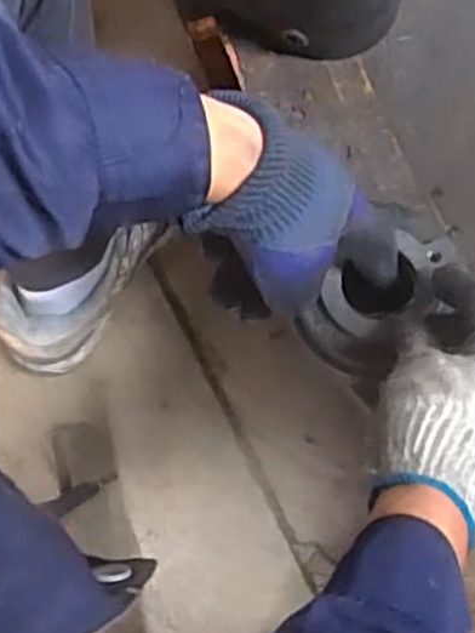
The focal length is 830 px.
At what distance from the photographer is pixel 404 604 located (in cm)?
31.7

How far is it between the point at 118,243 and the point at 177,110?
1.049ft

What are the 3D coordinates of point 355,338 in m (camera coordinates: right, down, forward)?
(0.071, 0.013, 0.490)

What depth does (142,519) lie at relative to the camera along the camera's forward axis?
0.71 m

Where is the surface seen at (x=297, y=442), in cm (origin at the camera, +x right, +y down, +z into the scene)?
(5.2, 10.5, 70.2)

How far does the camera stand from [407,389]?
15.83 inches

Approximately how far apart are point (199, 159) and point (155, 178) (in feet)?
0.07

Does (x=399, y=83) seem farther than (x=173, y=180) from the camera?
Yes

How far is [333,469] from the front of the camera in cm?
68.6

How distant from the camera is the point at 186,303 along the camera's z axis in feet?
2.36

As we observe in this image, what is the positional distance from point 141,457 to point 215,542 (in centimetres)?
9.4

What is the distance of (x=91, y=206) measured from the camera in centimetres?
32.3

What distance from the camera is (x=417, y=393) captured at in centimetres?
39.7

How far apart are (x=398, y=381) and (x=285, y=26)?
0.31 metres

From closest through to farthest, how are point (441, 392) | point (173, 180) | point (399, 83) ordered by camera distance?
point (173, 180), point (441, 392), point (399, 83)

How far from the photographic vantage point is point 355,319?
1.604ft

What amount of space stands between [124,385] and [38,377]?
7.4 cm

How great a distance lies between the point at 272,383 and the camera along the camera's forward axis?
0.71 meters

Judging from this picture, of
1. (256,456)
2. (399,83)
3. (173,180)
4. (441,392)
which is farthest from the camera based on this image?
(256,456)

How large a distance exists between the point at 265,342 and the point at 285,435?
0.08 meters

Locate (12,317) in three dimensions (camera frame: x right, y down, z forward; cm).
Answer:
(-16.9, -0.1, 64.9)

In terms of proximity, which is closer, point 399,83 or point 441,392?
point 441,392
